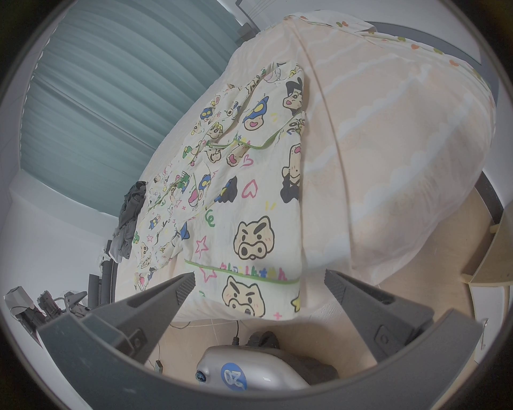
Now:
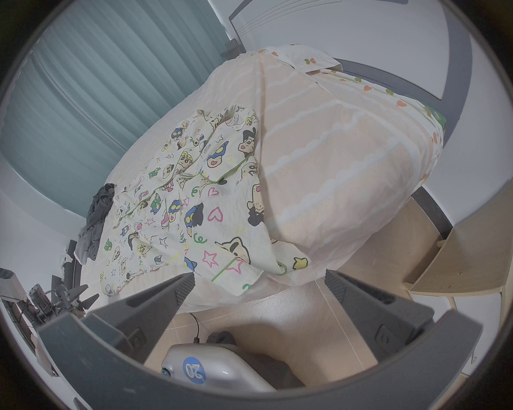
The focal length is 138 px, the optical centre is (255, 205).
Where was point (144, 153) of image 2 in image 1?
[173, 145]
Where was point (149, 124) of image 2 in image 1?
[175, 121]
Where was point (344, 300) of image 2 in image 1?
on the gripper
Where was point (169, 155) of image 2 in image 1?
[198, 133]
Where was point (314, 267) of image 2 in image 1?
[394, 259]
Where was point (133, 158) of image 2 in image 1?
[163, 153]
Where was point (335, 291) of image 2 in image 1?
on the gripper
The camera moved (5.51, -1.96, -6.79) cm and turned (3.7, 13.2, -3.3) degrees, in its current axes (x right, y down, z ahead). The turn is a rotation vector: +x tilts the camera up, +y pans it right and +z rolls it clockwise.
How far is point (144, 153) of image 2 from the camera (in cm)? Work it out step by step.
Match in image 1: (173, 145)
Lens distortion: too large to triangulate
Estimated depth ≈ 60.4 cm
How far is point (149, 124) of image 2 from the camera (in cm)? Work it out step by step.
Match in image 1: (175, 121)
Lens distortion: too large to triangulate
Estimated depth ≈ 119.9 cm
